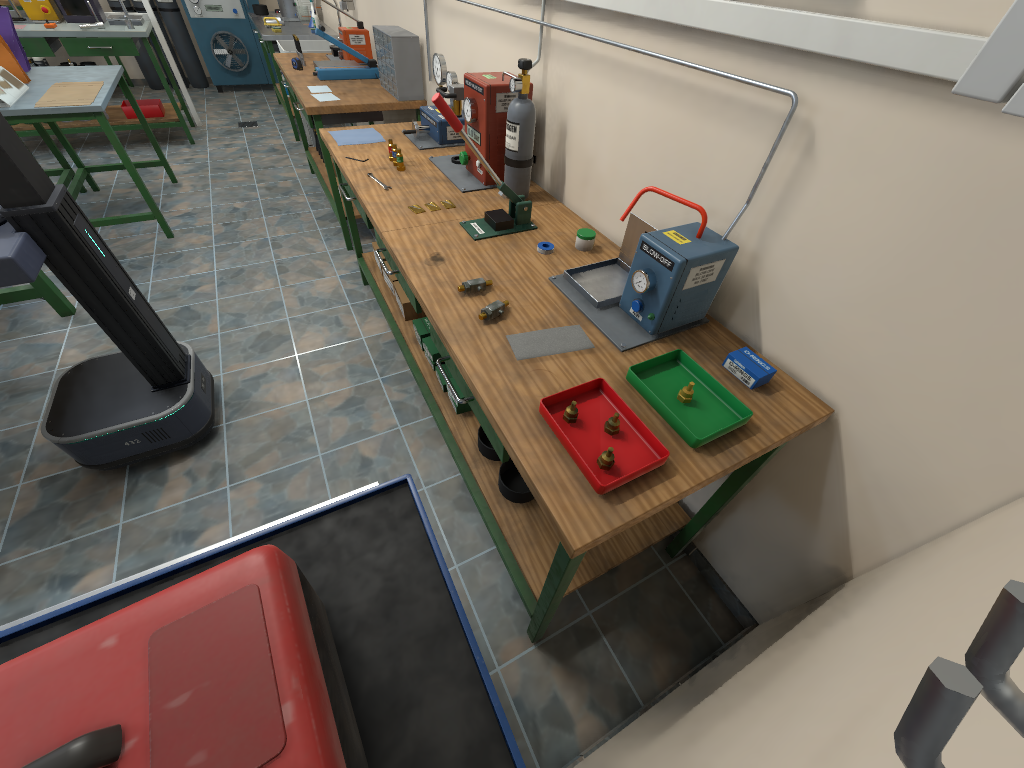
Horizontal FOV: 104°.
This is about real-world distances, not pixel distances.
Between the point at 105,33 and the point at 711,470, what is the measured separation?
5545 millimetres

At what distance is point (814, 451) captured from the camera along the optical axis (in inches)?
38.65

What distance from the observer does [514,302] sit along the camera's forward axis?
110.1 centimetres

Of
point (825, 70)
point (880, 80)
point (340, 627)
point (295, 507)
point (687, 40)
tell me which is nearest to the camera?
point (340, 627)

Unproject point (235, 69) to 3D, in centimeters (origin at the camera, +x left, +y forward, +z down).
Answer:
(367.6, 536.0, -418.1)

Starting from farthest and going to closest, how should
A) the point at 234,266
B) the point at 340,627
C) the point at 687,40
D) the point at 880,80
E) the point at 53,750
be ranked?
the point at 234,266, the point at 687,40, the point at 880,80, the point at 340,627, the point at 53,750

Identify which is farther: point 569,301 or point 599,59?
point 599,59

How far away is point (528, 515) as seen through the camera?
1376 millimetres

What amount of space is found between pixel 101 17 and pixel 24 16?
24.80 inches

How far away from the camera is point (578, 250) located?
4.326 ft

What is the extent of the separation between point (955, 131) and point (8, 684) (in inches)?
49.99

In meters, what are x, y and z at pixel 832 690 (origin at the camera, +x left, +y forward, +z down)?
(-0.349, 0.439, 0.333)

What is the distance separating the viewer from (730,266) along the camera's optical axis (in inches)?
40.60

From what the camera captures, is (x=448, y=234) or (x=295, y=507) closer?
(x=448, y=234)

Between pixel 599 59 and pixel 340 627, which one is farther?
pixel 599 59

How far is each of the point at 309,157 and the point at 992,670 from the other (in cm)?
442.7

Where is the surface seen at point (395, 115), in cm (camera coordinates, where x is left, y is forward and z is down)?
(92.0, 318.4, -212.0)

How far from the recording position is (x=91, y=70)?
9.149 feet

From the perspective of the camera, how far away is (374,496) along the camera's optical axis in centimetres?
60.7

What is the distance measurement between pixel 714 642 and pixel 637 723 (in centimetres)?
45.4

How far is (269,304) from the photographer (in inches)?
95.46

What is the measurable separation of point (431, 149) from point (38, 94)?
250.2 centimetres

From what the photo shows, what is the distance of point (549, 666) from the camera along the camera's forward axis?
50.14 inches
